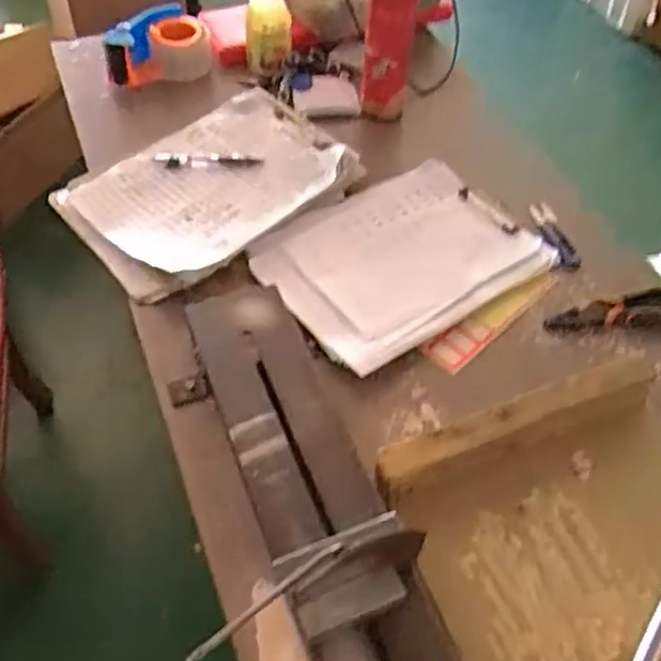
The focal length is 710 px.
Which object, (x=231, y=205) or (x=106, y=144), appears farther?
(x=106, y=144)

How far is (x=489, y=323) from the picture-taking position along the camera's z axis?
759 mm

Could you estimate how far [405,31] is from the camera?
34.51 inches

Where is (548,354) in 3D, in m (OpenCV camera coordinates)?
(0.232, 0.026, 0.752)

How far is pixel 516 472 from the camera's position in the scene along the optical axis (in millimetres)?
636

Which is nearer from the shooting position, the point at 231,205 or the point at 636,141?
the point at 231,205

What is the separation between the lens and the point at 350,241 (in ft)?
2.654

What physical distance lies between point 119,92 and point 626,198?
63.11 inches

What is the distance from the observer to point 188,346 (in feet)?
2.365

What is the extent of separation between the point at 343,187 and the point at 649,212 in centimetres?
149.9

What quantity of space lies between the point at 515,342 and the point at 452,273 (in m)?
0.100

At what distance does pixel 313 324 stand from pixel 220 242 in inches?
6.00

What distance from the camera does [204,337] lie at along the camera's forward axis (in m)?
0.715

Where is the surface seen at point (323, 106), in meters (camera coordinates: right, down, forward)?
(-0.009, -0.297, 0.938)

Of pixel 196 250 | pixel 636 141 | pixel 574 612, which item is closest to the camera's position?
pixel 574 612

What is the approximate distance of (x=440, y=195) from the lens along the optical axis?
0.885 metres

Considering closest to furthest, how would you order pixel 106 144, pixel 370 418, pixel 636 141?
pixel 370 418 → pixel 106 144 → pixel 636 141

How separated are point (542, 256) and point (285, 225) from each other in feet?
0.974

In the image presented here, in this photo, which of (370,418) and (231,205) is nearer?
(370,418)

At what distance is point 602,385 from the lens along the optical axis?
63.4cm

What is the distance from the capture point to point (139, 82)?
101.0 cm

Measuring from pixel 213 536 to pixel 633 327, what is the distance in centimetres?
48.2

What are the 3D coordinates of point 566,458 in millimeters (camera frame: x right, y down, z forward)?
(215, 116, 644)
